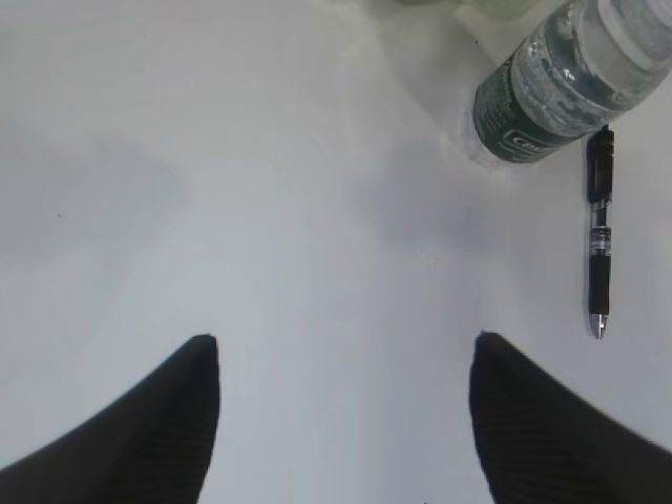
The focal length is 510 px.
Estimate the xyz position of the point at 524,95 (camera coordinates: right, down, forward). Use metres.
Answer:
(0.095, -0.071, 0.262)

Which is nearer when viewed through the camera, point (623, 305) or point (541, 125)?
point (541, 125)

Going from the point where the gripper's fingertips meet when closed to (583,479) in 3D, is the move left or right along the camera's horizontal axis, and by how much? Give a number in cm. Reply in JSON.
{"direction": "right", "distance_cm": 3.1}

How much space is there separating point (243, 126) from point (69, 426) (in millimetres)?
205

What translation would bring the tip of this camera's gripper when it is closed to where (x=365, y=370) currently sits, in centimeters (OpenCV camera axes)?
(1.6, 5.2, 20.1)

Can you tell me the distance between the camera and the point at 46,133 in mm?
318

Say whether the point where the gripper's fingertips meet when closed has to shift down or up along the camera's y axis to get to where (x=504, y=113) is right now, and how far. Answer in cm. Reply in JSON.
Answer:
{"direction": "up", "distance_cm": 9.8}

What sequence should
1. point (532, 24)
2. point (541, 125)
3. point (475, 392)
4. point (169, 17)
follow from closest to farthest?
point (475, 392)
point (541, 125)
point (169, 17)
point (532, 24)

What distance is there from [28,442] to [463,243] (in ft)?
0.936

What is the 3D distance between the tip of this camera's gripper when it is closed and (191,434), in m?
0.037

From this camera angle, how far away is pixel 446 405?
1.066 ft

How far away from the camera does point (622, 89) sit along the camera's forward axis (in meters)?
0.228

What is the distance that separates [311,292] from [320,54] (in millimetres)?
158

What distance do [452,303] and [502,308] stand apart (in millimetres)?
34

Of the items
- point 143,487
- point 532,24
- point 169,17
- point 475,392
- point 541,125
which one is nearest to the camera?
point 143,487

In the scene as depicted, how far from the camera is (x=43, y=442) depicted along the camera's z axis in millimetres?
297

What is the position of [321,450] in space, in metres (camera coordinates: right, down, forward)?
(-0.009, 0.130, 0.313)

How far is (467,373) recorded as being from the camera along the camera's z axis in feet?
1.079

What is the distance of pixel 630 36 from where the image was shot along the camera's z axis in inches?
8.20

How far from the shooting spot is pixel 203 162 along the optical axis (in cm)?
32.7

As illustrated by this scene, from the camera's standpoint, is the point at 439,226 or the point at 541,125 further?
the point at 439,226

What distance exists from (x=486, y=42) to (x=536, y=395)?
1.052 ft

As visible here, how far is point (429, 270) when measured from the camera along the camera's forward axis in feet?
1.097

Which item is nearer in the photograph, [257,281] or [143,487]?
[143,487]

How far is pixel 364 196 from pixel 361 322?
81 millimetres

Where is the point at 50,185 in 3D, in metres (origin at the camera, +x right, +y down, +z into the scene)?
(-0.172, -0.030, 0.315)

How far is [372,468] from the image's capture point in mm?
315
